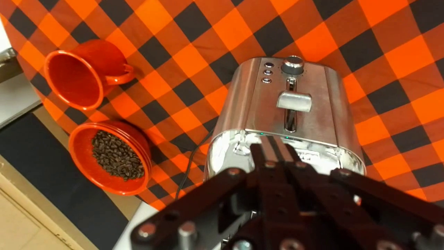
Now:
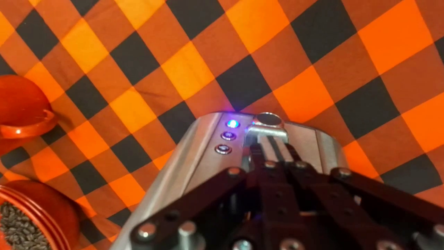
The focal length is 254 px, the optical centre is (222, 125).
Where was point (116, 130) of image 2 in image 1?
[177, 76]
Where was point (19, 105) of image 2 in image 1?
[111, 61]
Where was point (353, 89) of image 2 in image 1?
[352, 37]
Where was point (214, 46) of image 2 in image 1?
[252, 10]
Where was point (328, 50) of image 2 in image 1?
[335, 10]
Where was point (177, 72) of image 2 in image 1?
[225, 30]
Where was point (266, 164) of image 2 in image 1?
on the gripper
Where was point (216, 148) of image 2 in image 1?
[262, 83]
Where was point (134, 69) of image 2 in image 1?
[192, 30]
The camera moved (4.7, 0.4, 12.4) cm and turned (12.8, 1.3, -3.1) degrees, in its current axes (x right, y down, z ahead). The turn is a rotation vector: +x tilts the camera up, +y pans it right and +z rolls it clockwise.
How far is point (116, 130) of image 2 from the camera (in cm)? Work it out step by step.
Same point in image 1: (177, 76)
Lens distortion: small
Corrected for the turn = (177, 76) rotated by (-12.8, -1.3, 3.1) degrees = (173, 131)
Disparity in x = 173 - 116 = 57 px
Pixels from centre = 173 - 222 = -49 px
Depth = (focal length * move right - pixels from centre * move ahead) / disparity = (254 * 4.7 - (-49) * 12.4) / 57 = (1193.8 - (-607.6)) / 57 = 1801.4 / 57 = 31.6 cm
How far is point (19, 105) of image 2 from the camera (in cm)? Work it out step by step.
Same point in image 1: (111, 61)
Lens distortion: small
Corrected for the turn = (111, 61) rotated by (-12.8, -1.3, 3.1) degrees = (110, 113)
Disparity in x = 110 - 19 = 91 px
Pixels from centre = 110 - 222 = -112 px
Depth = (focal length * move right - pixels from centre * move ahead) / disparity = (254 * 4.7 - (-112) * 12.4) / 91 = (1193.8 - (-1388.8)) / 91 = 2582.6 / 91 = 28.4 cm
